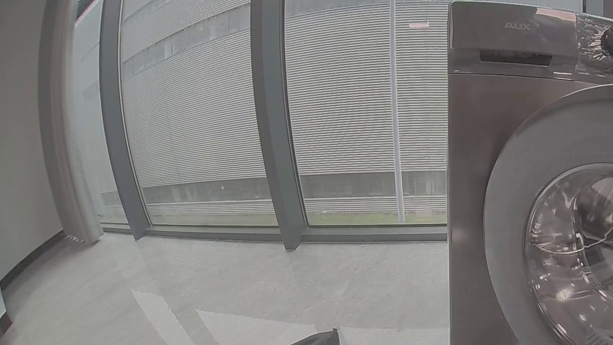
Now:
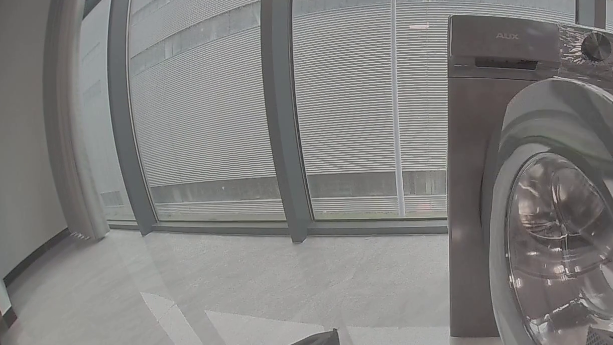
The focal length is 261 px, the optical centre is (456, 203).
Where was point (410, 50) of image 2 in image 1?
[410, 48]
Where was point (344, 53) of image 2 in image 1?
[340, 51]
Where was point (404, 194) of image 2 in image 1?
[403, 194]
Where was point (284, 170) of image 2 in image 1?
[275, 174]
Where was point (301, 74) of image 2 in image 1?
[297, 74]
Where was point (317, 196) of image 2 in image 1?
[315, 196]
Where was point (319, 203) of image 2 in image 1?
[318, 203]
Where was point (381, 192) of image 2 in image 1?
[380, 192]
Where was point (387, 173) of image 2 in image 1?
[386, 173]
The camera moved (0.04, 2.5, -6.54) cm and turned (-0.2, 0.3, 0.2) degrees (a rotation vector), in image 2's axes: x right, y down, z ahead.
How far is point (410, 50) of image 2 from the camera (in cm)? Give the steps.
In image 1: (410, 48)
Lens distortion: too large to triangulate
Estimated depth ≈ 108.3 cm
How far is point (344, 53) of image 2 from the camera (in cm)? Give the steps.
In image 1: (340, 51)
Lens distortion: too large to triangulate
Estimated depth ≈ 106.6 cm
